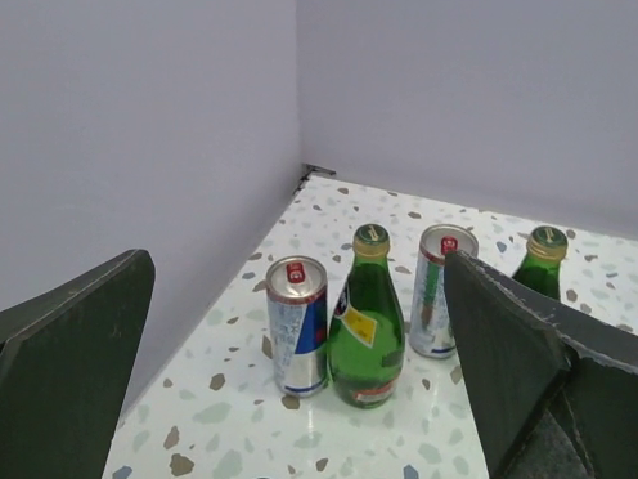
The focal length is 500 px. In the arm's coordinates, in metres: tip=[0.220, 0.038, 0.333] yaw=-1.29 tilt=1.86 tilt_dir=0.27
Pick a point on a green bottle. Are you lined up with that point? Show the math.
Green bottle: pixel (365, 340)
Going straight down, the gripper lands: below the image
Offset right in the image: about 0.043 m
Offset up in the image: about 0.163 m
Image right, in the arm's axes = (cos(yaw), sin(yaw)) = (cos(-1.29), sin(-1.29)) = (0.277, -0.961)
Image up, in the arm's axes = (-sin(yaw), cos(yaw)) = (0.961, 0.277)
Move = offset right * image right + offset up * image up = 0.043 * (0.277, -0.961) + 0.163 * (0.961, 0.277) = (0.169, 0.004) m
Goal = tip + move = (0.220, 0.038) + (0.169, 0.004) = (0.389, 0.042) m
Distance to move = sqrt(0.169^2 + 0.004^2) = 0.169 m
Lined up (within 0.02 m)? 0.169 >= 0.02, so no
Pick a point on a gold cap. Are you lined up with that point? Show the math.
Gold cap: pixel (372, 241)
Going straight down, the gripper lands: below the image
Offset right in the image: about 0.046 m
Offset up in the image: about 0.180 m
Image right, in the arm's axes = (cos(yaw), sin(yaw)) = (cos(-1.29), sin(-1.29)) = (0.277, -0.961)
Image up, in the arm's axes = (-sin(yaw), cos(yaw)) = (0.961, 0.277)
Move = offset right * image right + offset up * image up = 0.046 * (0.277, -0.961) + 0.180 * (0.961, 0.277) = (0.186, 0.006) m
Goal = tip + move = (0.220, 0.038) + (0.186, 0.006) = (0.406, 0.044) m
Distance to move = sqrt(0.186^2 + 0.006^2) = 0.186 m
Lined up (within 0.02 m)? 0.186 >= 0.02, so no
